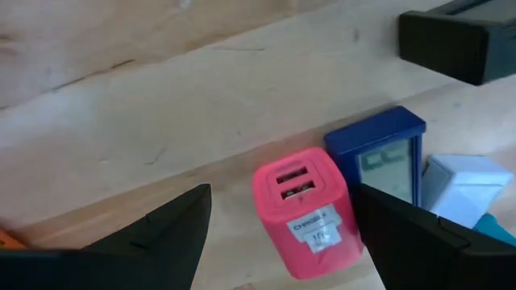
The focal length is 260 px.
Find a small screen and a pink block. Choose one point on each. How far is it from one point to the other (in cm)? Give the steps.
Small screen: at (383, 157), depth ≈ 10.0 cm
Pink block: at (306, 213), depth ≈ 8.3 cm
Gap across the image ≈ 3.7 cm
Depth gap = 10.0 − 8.3 = 1.7 cm
Distance = √(gap across the image² + depth gap²) = √(3.7² + 1.7²) = 4.1 cm
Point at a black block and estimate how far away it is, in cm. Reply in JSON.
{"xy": [459, 40], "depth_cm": 6.6}
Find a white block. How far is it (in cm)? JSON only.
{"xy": [463, 185], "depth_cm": 11.3}
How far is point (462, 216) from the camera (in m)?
0.125
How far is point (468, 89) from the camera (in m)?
0.101
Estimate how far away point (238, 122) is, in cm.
9.3
